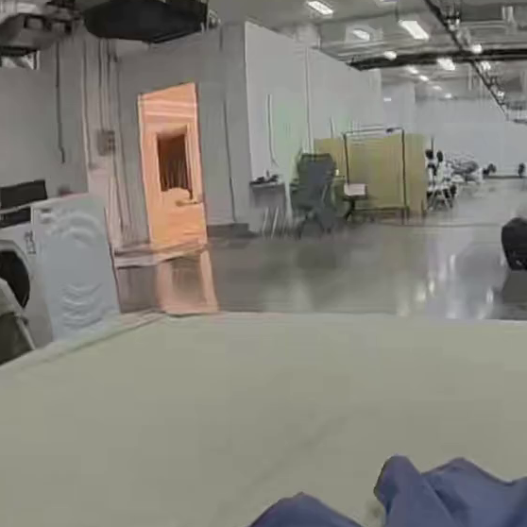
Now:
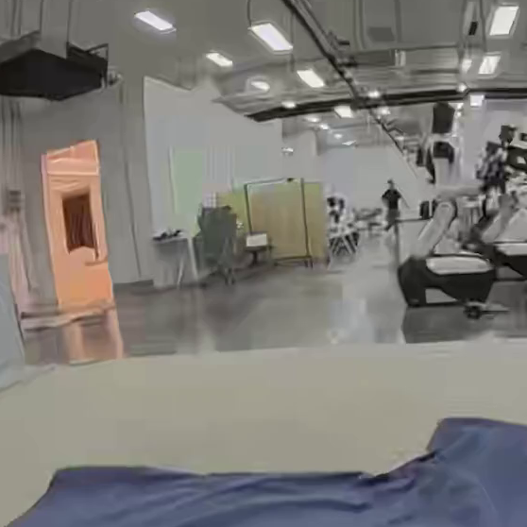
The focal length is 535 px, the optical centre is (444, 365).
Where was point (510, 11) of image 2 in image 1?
out of view
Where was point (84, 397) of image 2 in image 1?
[191, 355]
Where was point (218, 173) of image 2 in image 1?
[318, 119]
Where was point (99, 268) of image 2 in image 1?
[193, 209]
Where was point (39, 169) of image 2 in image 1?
[135, 110]
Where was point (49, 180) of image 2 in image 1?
[145, 122]
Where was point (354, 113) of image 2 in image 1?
[456, 66]
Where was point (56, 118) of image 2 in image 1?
[153, 61]
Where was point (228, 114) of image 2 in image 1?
[328, 62]
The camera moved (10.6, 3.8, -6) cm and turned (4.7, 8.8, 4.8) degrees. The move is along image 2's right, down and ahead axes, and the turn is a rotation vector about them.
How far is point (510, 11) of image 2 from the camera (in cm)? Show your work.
Match in image 1: out of view, so can't triangulate
Estimated depth ≈ 615.4 cm
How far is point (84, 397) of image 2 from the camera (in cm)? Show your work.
Match in image 1: (191, 355)
Lens distortion: too large to triangulate
Estimated depth ≈ 91.8 cm
